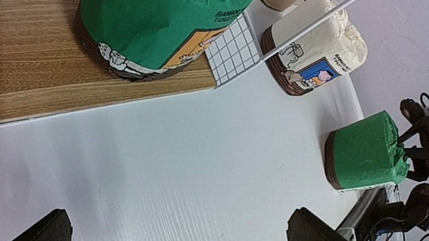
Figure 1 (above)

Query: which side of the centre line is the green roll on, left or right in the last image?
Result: Right
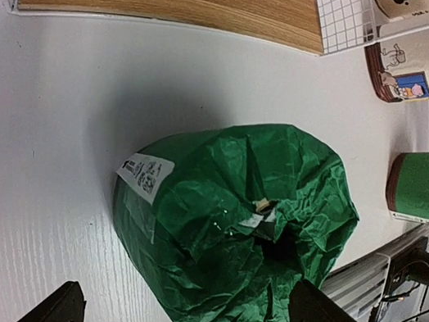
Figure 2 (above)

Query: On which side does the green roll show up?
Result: Right
